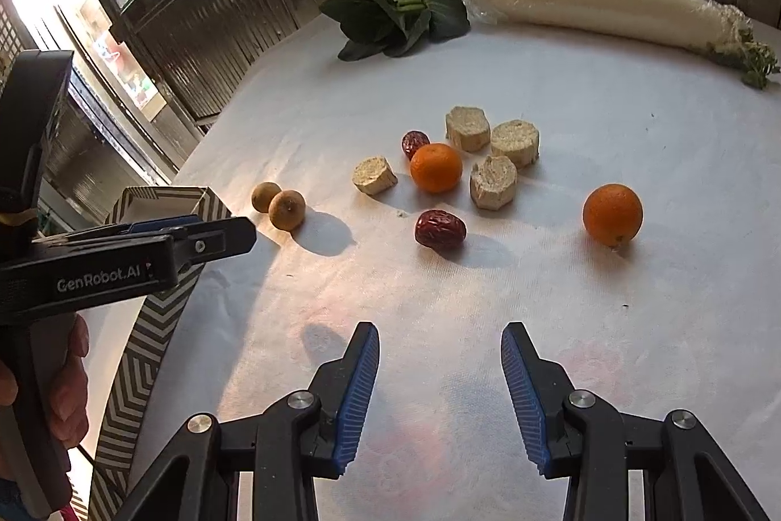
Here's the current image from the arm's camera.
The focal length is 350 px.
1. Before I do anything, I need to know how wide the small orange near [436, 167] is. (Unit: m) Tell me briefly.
Around 0.032 metres across.
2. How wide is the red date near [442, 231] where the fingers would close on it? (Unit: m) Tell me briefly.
Something like 0.028 metres.
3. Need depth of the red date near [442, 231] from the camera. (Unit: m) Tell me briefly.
About 0.188 metres.
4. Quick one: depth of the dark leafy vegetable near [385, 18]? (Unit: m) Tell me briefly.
It's 0.345 metres away.
